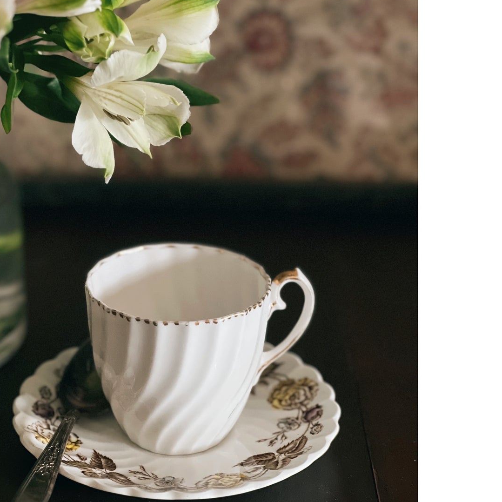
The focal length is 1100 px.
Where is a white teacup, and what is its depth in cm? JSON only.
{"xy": [184, 339], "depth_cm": 45.6}
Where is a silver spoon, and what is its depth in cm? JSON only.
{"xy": [49, 460], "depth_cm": 46.0}
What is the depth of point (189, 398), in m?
0.469
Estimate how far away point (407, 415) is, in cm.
52.7
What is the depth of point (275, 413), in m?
0.516
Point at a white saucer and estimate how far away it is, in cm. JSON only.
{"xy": [211, 473], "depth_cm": 47.2}
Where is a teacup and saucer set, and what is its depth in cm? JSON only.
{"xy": [185, 381], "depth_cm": 46.5}
